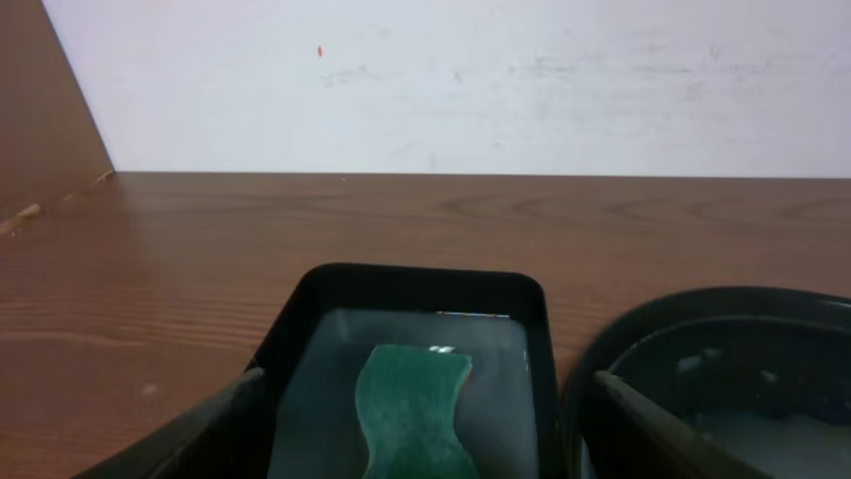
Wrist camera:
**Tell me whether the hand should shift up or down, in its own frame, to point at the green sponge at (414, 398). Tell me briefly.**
It's down.

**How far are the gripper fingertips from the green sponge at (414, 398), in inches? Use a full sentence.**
The green sponge at (414, 398) is located 6.7 in from the end effector's fingertips.

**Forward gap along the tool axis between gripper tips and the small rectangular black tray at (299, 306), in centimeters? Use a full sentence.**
Moving straight along its axis, the tool tip reaches the level of the small rectangular black tray at (299, 306) after 20.2 cm.

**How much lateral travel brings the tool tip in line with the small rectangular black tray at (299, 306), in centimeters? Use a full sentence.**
Lining my fingers up with the small rectangular black tray at (299, 306) takes a sideways move of 9.8 cm to the left.

